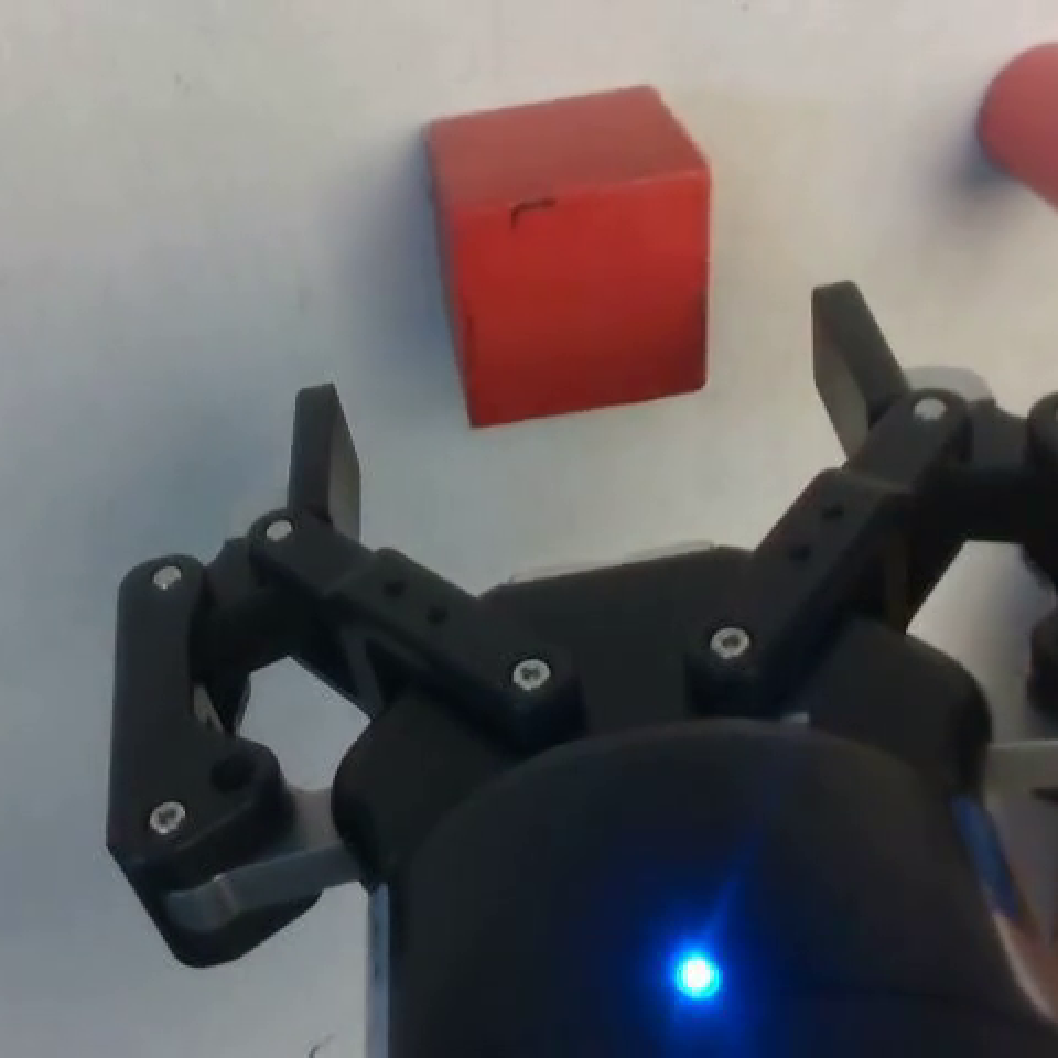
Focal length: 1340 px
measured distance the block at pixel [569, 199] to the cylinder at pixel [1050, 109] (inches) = 4.3
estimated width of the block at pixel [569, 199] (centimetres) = 5.0
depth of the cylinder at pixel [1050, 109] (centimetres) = 27.7
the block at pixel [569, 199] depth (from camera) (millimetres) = 245
